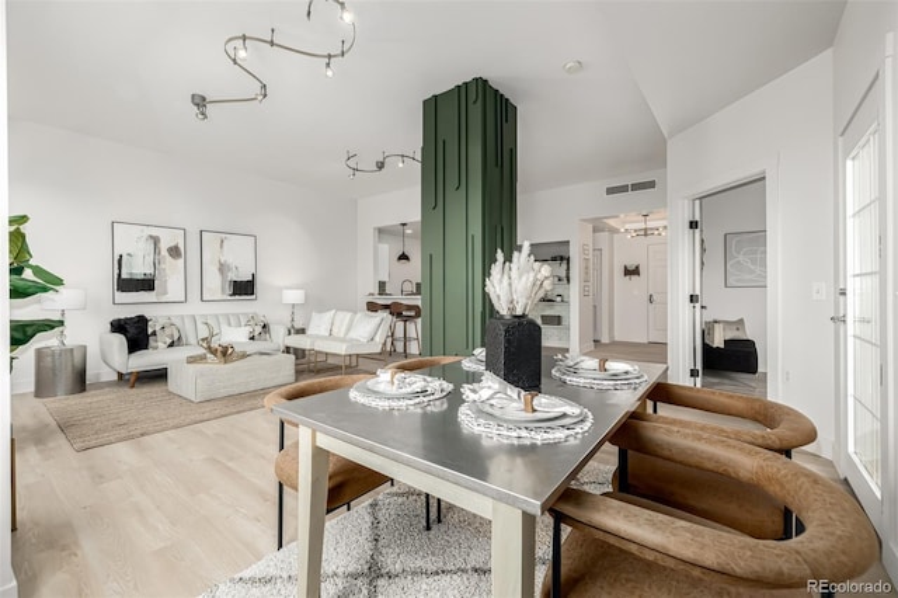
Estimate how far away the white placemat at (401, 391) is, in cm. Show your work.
Edges: (348, 393), (453, 389)
Physical size ≈ 30.4 cm
Size in pixels = √((453 - 348)² + (393 - 389)²) = 105 px
Focal length ≈ 400 px
Distance from the camera = focal length × physical size / size in pixels = 400 × 30.4 / 105 = 115.8 cm
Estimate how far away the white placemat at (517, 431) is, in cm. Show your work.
Edges: (457, 420), (591, 428)
Physical size ≈ 29.4 cm
Size in pixels = √((591 - 457)² + (428 - 420)²) = 134 px
Distance from the camera = focal length × physical size / size in pixels = 400 × 29.4 / 134 = 87.8 cm
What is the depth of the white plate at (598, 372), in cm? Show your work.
Edges: (552, 370), (640, 370)
Physical size ≈ 30.8 cm
Size in pixels = 640 - 552 = 88 px
Distance from the camera = focal length × physical size / size in pixels = 400 × 30.8 / 88 = 140.0 cm
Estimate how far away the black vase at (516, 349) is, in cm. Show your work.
Edges: (527, 316), (527, 391)
Physical size ≈ 24.5 cm
Size in pixels = 391 - 316 = 75 px
Distance from the camera = focal length × physical size / size in pixels = 400 × 24.5 / 75 = 130.7 cm
